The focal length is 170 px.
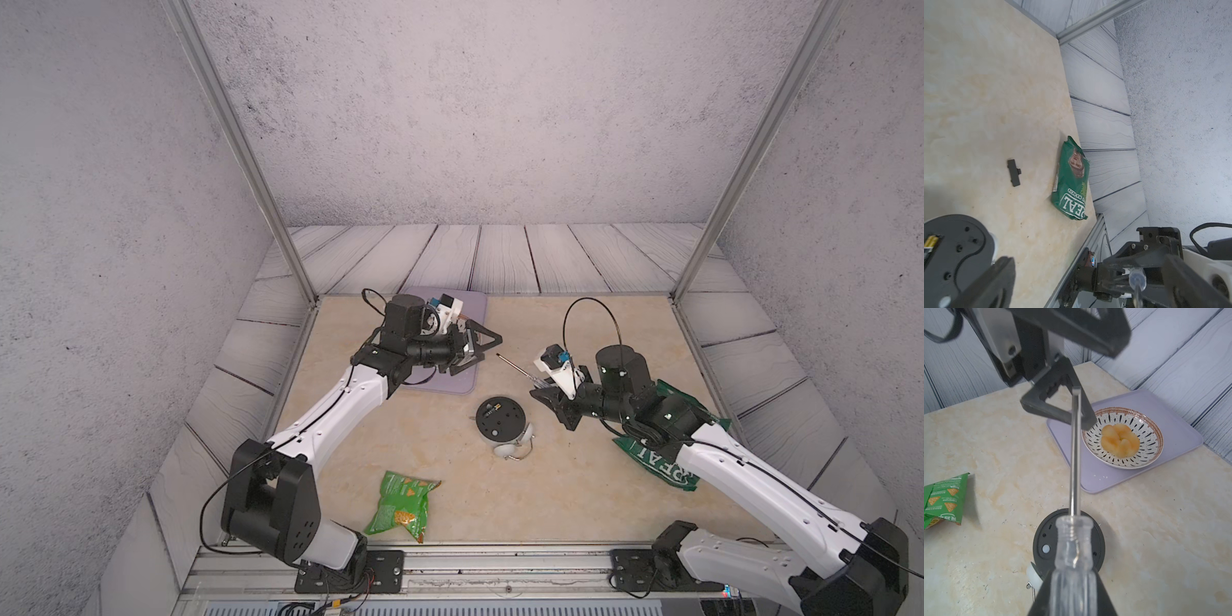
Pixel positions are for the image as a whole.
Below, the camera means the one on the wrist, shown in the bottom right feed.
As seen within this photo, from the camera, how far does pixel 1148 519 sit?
35.2 cm

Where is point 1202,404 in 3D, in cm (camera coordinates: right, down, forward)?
(32.8, -13.9, 47.6)

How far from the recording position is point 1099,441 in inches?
17.79

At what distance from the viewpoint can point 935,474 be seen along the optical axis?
37.9cm

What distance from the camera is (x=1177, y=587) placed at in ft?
0.939

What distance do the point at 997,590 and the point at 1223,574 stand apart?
0.390 meters

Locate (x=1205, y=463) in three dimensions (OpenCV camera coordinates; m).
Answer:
(0.317, 0.004, 0.444)

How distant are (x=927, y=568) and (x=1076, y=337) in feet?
1.294

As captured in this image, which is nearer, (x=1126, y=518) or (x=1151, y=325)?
(x=1126, y=518)

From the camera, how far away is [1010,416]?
505 millimetres

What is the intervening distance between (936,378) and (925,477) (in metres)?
0.312

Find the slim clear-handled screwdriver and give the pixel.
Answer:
(1074, 542)

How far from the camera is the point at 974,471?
1.282 feet

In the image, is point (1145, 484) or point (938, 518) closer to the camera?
point (938, 518)

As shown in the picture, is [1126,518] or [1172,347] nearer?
[1126,518]

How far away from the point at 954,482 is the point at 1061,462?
22.5 cm

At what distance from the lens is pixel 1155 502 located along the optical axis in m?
0.375

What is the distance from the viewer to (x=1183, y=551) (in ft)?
1.050
